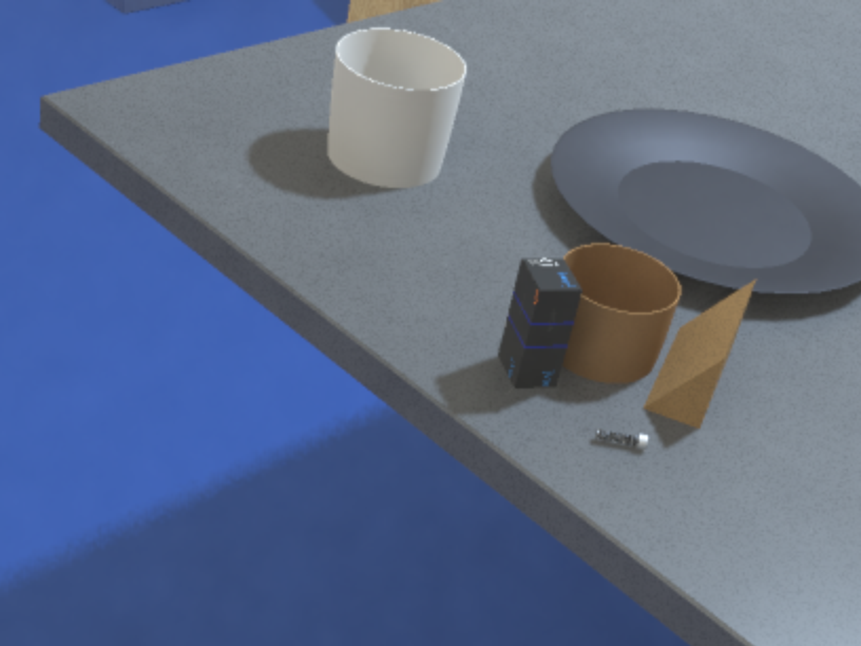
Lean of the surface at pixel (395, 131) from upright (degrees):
3
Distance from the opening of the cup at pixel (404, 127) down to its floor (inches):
2.9
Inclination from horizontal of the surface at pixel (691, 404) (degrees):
90
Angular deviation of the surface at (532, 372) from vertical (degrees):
0
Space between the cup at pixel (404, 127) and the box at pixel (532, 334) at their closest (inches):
7.8
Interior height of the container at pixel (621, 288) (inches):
2.0
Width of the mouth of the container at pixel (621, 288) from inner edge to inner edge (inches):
3.0
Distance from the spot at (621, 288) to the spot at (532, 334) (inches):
4.5
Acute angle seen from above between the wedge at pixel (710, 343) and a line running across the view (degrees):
69
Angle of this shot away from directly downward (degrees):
56
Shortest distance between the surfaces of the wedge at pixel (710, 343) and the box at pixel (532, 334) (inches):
2.2
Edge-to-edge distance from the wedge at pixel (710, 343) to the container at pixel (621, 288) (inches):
0.2
